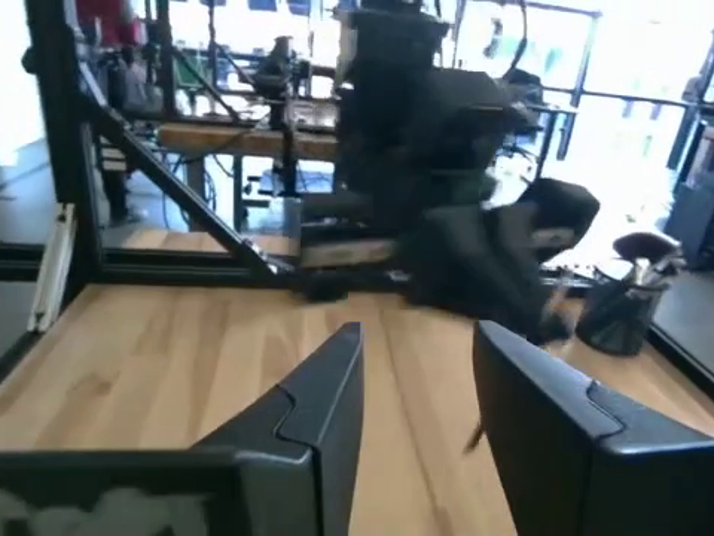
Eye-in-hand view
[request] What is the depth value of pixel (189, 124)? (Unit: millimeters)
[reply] 1600 millimeters
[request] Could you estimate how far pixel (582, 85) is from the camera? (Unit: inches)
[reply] 170.6 inches
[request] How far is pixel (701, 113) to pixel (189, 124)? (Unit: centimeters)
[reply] 369.2 centimeters
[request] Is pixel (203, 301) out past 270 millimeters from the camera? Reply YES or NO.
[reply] YES
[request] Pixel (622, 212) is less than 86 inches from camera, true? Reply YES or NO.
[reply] NO
